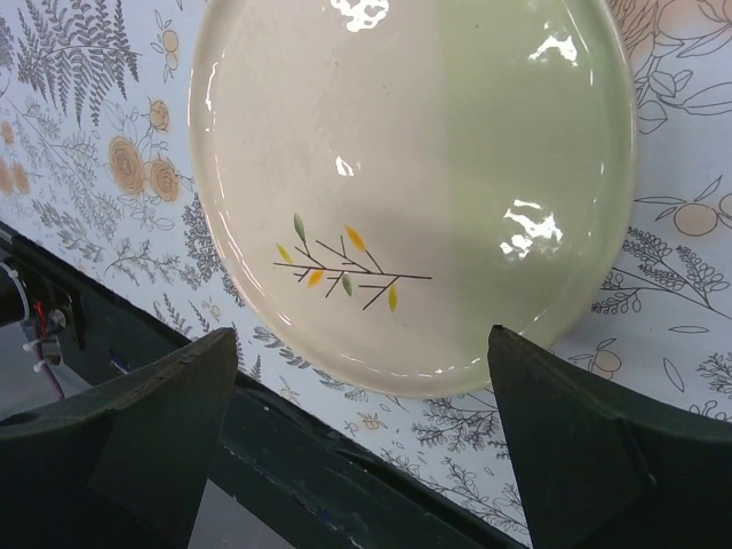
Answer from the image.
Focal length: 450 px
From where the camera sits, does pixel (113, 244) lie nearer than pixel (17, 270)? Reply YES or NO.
YES.

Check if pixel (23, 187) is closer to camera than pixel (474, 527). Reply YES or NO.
NO.

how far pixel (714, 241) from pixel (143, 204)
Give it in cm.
Close to 31.4 centimetres.

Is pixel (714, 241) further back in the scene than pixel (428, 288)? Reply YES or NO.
NO.

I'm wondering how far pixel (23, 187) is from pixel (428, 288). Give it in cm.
They're about 40.4 centimetres apart.

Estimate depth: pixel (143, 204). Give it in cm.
Looks like 30.7 centimetres.

